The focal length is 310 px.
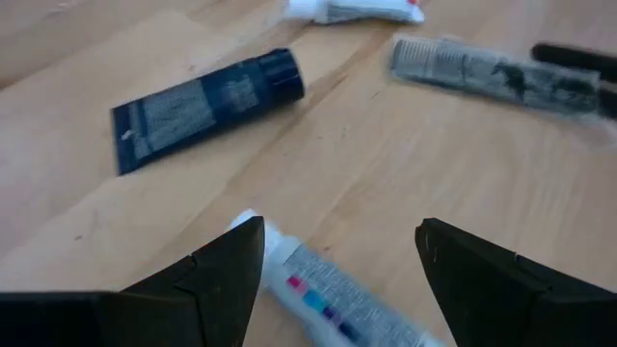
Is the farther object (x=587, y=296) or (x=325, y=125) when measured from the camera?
(x=325, y=125)

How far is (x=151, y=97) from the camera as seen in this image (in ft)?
0.581

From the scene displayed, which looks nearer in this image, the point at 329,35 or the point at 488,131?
the point at 488,131

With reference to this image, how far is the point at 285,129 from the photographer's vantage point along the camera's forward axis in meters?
0.188

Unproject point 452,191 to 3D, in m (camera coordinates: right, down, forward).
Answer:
(0.079, 0.008, 0.172)

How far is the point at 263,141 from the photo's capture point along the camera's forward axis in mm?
181

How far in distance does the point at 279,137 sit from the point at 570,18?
12.07 inches

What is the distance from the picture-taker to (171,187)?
16.0 centimetres

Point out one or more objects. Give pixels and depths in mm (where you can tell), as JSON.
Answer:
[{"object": "dark blue tube", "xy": [201, 96], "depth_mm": 170}, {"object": "silver sachet", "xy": [482, 70]}]

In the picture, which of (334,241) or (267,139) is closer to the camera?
(334,241)

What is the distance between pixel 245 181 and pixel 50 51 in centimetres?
17.1

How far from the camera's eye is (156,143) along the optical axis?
0.165 meters

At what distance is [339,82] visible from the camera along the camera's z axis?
21.4 cm

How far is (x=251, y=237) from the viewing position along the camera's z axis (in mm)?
90

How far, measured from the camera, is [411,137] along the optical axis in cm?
19.2

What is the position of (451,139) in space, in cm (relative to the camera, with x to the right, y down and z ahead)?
(8.8, -2.3, 19.3)

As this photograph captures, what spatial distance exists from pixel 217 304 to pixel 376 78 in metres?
0.191

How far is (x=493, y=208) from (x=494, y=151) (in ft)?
0.137
